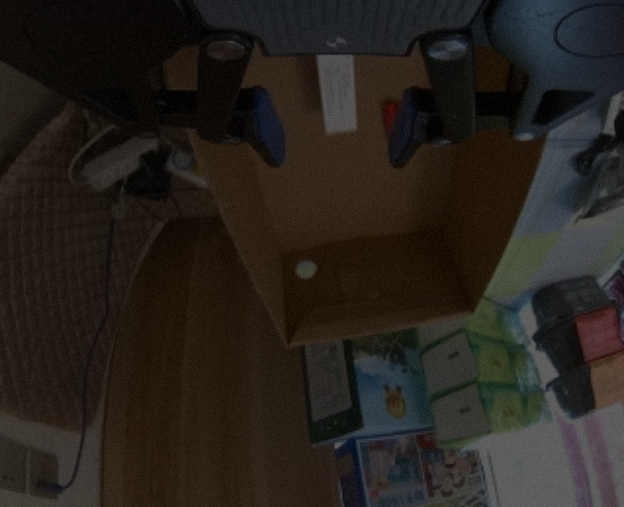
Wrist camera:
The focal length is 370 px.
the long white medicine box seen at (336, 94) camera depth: 27.0 cm
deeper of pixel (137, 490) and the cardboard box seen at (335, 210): pixel (137, 490)
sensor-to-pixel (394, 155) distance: 12.6 cm
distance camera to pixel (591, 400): 48.3 cm
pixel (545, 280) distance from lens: 61.3 cm
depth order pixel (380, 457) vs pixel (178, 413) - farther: pixel (178, 413)
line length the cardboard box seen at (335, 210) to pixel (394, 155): 30.3 cm
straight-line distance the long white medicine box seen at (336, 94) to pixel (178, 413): 67.8 cm
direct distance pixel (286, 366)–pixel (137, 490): 41.9 cm
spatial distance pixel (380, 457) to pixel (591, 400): 38.1 cm
